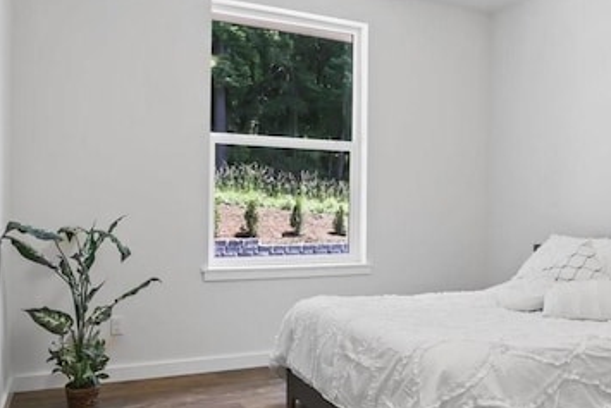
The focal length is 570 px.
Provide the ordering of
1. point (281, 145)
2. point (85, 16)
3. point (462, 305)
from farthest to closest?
point (281, 145) > point (85, 16) > point (462, 305)

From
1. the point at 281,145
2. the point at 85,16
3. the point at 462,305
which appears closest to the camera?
the point at 462,305

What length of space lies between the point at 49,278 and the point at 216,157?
4.42 feet

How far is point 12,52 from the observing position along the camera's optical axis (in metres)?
3.43

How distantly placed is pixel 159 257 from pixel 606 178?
308 cm

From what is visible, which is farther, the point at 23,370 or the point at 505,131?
the point at 505,131

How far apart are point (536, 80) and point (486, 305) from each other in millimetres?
2196

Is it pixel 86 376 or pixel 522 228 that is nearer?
pixel 86 376

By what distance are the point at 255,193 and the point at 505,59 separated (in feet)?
7.95

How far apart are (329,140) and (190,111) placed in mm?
1134

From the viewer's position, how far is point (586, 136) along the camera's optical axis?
13.2 ft

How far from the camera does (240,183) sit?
4118mm

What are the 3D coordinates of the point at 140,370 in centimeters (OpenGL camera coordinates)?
(-108, -109, -369)

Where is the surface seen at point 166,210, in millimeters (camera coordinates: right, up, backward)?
(-932, -46, -3798)

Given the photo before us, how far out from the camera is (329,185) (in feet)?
14.6

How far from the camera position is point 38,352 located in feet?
11.4

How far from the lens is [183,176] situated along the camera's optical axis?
151 inches

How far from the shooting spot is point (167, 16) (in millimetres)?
3812

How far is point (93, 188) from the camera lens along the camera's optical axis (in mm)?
3621

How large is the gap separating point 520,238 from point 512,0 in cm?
194

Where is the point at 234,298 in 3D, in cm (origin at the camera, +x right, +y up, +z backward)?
(-49, -66, -398)

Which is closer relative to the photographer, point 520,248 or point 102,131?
point 102,131

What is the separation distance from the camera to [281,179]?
168 inches
